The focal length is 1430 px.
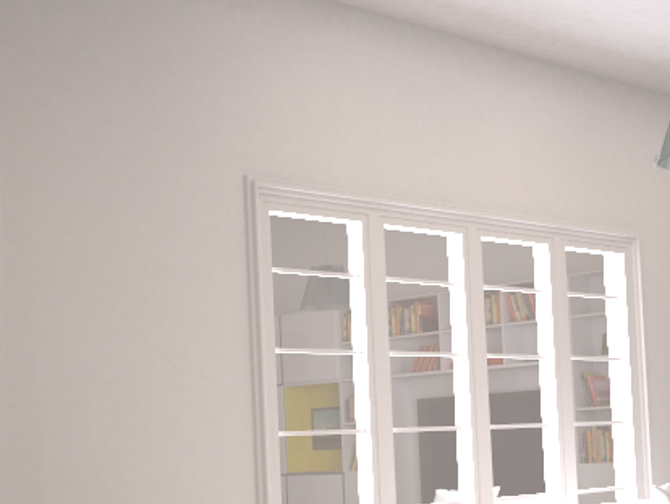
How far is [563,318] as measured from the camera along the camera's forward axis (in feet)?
28.1

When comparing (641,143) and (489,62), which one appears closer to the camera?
(489,62)

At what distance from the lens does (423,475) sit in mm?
7584

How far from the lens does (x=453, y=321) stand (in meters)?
7.92

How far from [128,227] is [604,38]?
332cm

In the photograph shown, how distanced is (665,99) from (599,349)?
75.1 inches

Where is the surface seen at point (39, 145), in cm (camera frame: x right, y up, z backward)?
(-122, 44, -611)

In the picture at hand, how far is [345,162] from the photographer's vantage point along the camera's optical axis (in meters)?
7.40

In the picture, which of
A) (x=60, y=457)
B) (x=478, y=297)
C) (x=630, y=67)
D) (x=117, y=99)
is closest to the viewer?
(x=60, y=457)

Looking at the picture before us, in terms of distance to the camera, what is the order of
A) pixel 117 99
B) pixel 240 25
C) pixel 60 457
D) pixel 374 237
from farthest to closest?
pixel 374 237 → pixel 240 25 → pixel 117 99 → pixel 60 457

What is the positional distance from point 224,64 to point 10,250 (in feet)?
5.00

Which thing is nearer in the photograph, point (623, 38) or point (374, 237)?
point (374, 237)

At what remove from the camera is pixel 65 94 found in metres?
6.24

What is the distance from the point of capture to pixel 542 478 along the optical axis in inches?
327

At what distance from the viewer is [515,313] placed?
8.32m

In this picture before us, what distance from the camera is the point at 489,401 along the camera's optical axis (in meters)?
8.05

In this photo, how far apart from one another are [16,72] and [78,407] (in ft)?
4.61

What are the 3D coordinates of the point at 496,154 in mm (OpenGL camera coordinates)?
(929, 556, -8289)

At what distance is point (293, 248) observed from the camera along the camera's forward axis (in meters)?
7.13

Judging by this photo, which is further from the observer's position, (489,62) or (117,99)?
(489,62)

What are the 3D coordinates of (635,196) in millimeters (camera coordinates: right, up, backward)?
(1949, 358, -9275)

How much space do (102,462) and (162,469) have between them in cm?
32

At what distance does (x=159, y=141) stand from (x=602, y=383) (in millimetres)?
3605
